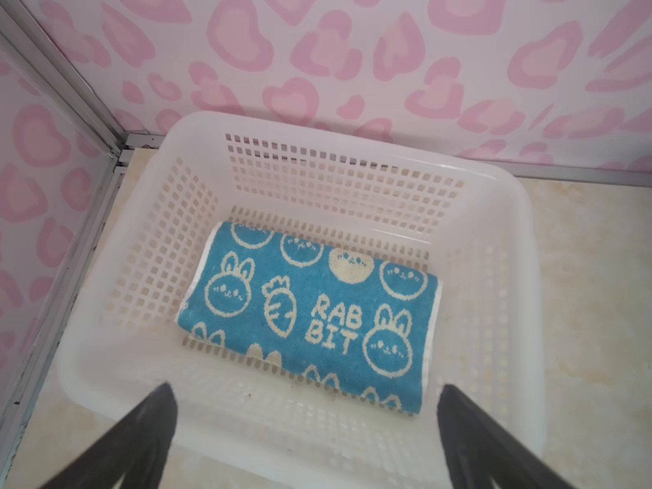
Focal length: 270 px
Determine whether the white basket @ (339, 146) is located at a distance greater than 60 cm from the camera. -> no
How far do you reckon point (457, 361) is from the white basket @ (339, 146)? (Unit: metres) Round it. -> 0.22 m
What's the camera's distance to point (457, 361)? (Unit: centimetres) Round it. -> 26 cm.
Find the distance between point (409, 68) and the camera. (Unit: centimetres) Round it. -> It's roughly 31 cm from the lens.
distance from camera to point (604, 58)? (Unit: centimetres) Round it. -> Approximately 29 cm.
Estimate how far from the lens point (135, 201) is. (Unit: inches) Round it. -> It's 9 in away.
